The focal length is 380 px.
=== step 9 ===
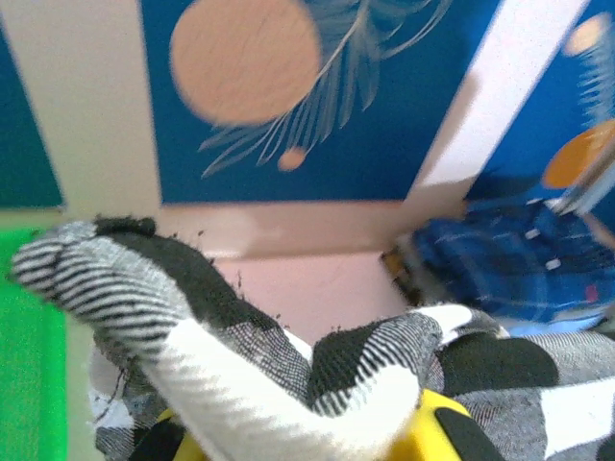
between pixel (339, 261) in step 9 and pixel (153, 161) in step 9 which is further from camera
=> pixel (339, 261) in step 9
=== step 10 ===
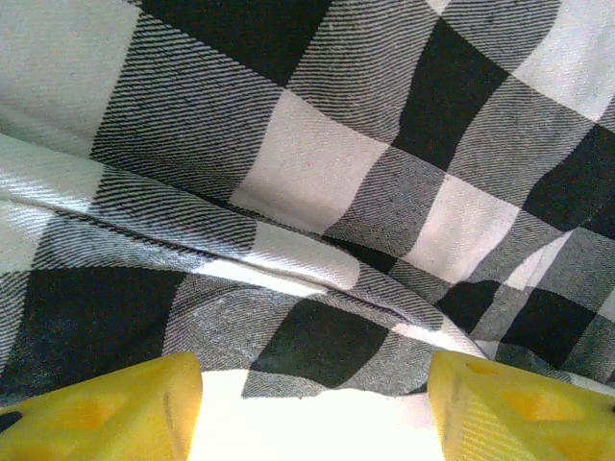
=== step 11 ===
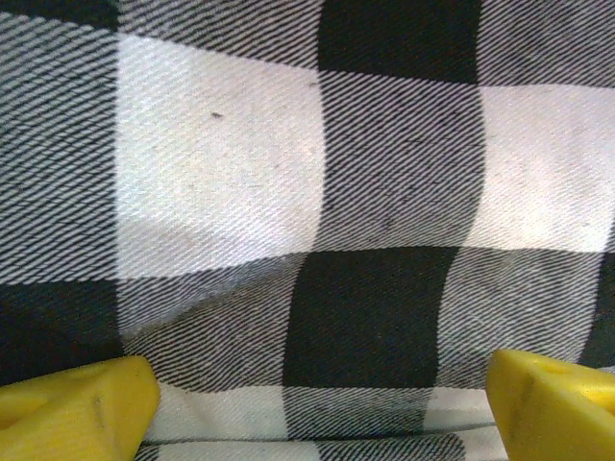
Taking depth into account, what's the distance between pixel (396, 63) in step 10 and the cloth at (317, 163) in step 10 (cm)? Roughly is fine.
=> ~4 centimetres
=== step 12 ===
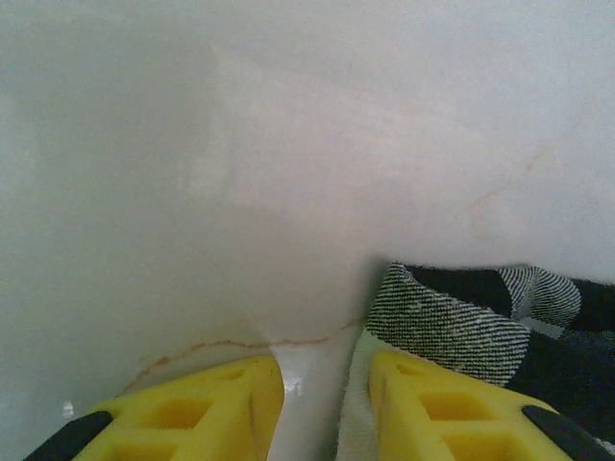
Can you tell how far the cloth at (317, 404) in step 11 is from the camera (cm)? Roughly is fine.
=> ~10 centimetres
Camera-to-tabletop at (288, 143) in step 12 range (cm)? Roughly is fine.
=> ~7 centimetres
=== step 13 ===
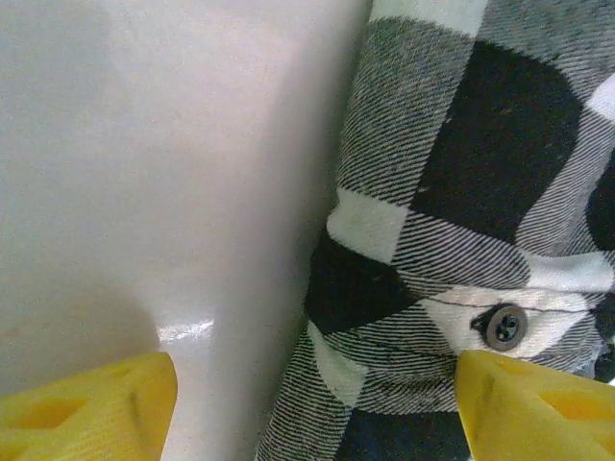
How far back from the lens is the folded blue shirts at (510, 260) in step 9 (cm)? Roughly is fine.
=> ~57 centimetres
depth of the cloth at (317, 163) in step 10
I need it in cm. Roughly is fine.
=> ~12 centimetres
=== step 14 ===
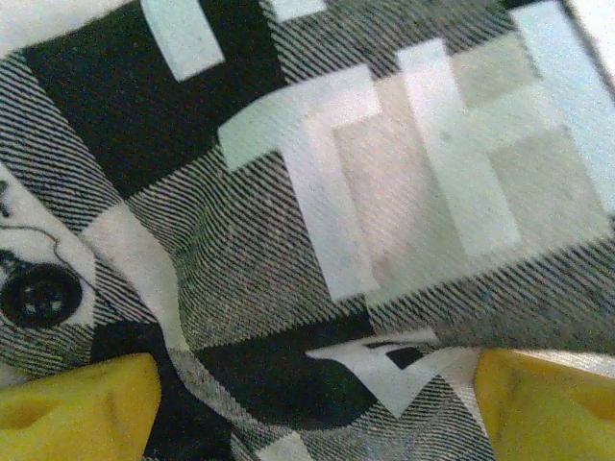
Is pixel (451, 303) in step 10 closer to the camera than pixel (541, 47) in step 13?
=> no
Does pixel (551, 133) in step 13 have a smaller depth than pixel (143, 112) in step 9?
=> yes
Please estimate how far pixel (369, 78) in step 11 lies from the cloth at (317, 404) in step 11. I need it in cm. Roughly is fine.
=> ~8 centimetres
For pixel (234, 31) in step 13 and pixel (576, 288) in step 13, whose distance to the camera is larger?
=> pixel (576, 288) in step 13
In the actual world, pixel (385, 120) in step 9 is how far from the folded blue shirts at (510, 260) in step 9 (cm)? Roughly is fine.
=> ~29 centimetres
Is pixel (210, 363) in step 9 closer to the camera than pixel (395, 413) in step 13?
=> yes
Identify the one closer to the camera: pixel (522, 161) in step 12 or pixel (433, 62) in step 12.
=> pixel (433, 62) in step 12
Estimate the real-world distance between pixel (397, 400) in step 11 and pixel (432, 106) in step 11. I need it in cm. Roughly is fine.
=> ~7 centimetres
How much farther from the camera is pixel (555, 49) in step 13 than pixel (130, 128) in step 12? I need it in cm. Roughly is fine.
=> 2 centimetres
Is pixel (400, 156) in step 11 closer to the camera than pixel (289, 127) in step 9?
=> yes
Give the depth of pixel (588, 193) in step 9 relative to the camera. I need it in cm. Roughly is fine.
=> ~75 centimetres
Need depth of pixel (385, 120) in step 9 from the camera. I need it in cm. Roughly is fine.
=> ~55 centimetres
